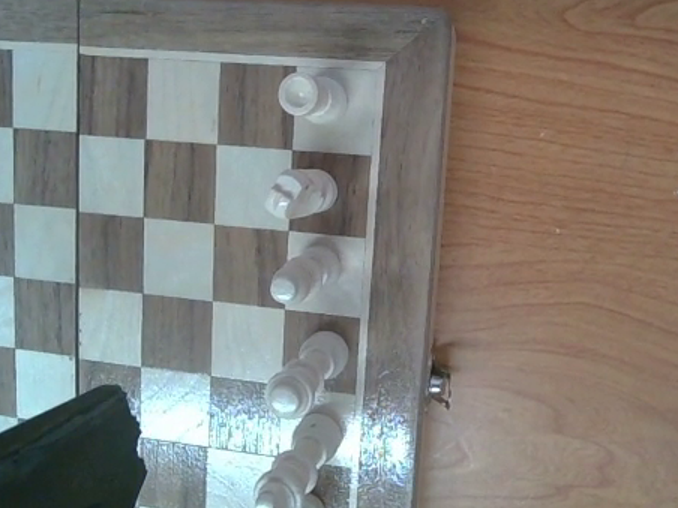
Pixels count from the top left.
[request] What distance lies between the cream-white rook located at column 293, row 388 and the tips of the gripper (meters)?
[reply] 0.094
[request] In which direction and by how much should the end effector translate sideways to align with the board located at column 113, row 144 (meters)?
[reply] 0.122 left
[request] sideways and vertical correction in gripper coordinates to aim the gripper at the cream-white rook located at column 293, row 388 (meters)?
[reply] 0.040 left; 0.052 down
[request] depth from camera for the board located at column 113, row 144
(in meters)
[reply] 0.228
